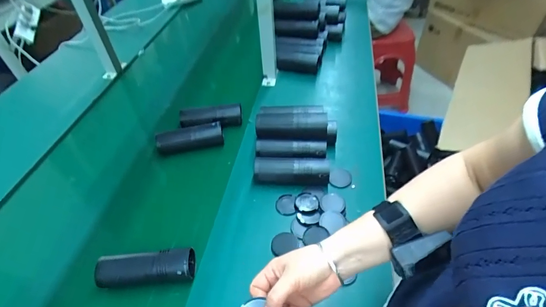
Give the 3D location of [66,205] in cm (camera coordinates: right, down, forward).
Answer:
(-134.2, 33.9, 206.4)

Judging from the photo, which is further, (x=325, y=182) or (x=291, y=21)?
(x=291, y=21)

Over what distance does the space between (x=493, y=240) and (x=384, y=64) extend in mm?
2234

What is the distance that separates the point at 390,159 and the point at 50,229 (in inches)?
82.44

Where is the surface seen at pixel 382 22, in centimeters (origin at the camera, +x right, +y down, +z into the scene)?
(63.4, -76.0, 184.3)

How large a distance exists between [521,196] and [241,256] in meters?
0.523

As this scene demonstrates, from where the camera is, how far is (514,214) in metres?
0.192

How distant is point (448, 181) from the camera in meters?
0.378

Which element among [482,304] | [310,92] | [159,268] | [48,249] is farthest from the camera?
[48,249]

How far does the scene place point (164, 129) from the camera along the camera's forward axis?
5.712 feet

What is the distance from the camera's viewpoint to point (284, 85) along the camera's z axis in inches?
39.88

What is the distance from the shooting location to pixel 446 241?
13.49 inches

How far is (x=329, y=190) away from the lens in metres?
0.670

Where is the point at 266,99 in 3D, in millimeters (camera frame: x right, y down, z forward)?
(-21, -174, 1028)

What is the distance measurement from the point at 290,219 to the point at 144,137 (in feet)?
4.300

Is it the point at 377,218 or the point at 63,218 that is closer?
the point at 377,218

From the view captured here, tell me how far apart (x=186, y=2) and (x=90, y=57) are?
0.660 m

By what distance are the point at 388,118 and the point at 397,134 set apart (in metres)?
0.089

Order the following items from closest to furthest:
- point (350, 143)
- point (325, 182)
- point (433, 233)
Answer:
point (433, 233)
point (325, 182)
point (350, 143)

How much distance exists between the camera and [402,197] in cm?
39.4

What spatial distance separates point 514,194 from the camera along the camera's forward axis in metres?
0.199

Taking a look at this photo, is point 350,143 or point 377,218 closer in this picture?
point 377,218

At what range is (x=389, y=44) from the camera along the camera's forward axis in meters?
1.917
